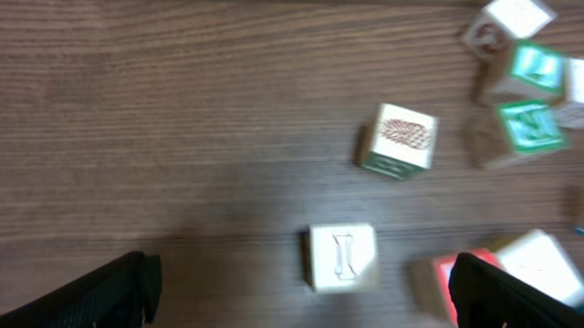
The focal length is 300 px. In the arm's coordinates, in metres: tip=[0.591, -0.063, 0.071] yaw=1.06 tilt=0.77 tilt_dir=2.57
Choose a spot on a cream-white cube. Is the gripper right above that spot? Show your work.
Cream-white cube: pixel (343, 244)
Going straight down, the gripper lands at: (283, 265)
Offset right in the image: about 0.027 m
Offset up in the image: about 0.011 m
Image right, in the arm's axes = (cos(yaw), sin(yaw)) = (cos(1.06), sin(1.06)) = (0.489, 0.872)
Image up, in the arm's axes = (-sin(yaw), cos(yaw)) = (-0.872, 0.489)
Move = offset right * image right + offset up * image up = 0.027 * (0.489, 0.872) + 0.011 * (-0.872, 0.489) = (0.004, 0.029) m
Target = tip + move = (0.591, -0.063) + (0.004, 0.029) = (0.595, -0.034) m
Length of the move = sqrt(0.004^2 + 0.029^2) = 0.029 m
Lined up (within 0.02 m)? 0.029 >= 0.02, so no
